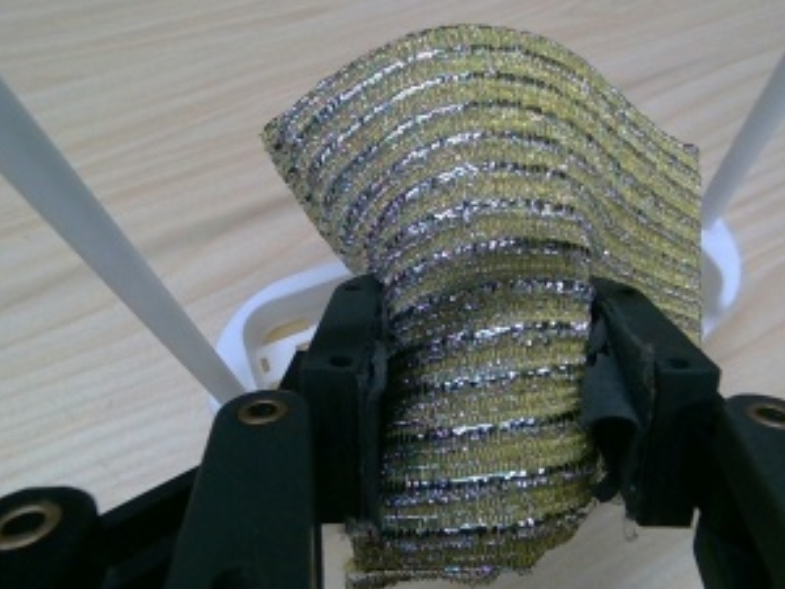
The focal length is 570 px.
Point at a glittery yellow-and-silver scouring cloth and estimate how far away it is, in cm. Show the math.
Position in the image: (488, 181)
Edge pixels: (458, 27), (554, 541)
Size in pixels = √((554 − 458)² + (541 − 27)²) = 523 px
True size ≈ 8.6 cm
Depth = focal length × true size / size in pixels = 570 × 8.6 / 523 = 9.4 cm
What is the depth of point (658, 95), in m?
0.252
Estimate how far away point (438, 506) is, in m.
0.082
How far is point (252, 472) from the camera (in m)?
0.060
